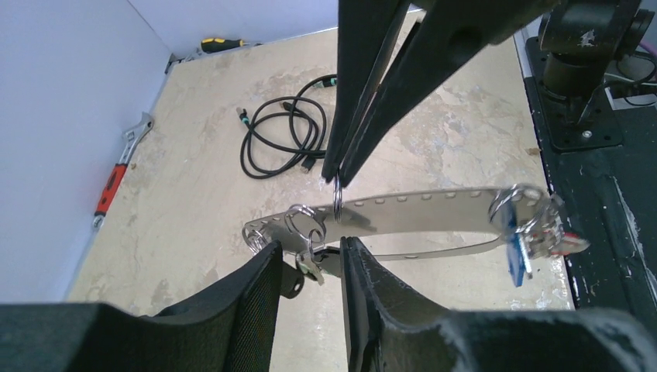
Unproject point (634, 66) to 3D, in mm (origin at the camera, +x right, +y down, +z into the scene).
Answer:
(377, -153, 412)

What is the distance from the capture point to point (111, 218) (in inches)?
23.39

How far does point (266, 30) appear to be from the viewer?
2.451 ft

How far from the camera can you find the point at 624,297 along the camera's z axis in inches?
12.30

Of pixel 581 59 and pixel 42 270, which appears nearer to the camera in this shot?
pixel 581 59

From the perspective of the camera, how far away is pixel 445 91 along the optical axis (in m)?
0.500

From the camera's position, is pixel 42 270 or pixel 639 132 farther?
pixel 42 270

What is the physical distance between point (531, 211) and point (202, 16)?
0.807m

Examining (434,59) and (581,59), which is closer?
(434,59)

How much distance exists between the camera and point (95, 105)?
25.10 inches

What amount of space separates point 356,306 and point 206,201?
48.4cm

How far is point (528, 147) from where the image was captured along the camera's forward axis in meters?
0.418

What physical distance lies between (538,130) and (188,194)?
0.532m

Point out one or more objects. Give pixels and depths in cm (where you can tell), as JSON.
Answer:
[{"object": "key", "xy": [329, 261], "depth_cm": 17.1}, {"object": "keyring", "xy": [338, 203]}, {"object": "keys", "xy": [534, 232], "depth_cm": 13.9}]

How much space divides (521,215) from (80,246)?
0.706 m

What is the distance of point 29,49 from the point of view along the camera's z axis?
53.8cm

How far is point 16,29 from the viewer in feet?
1.723

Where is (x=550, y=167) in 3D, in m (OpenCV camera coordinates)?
(0.260, -0.026, 0.395)
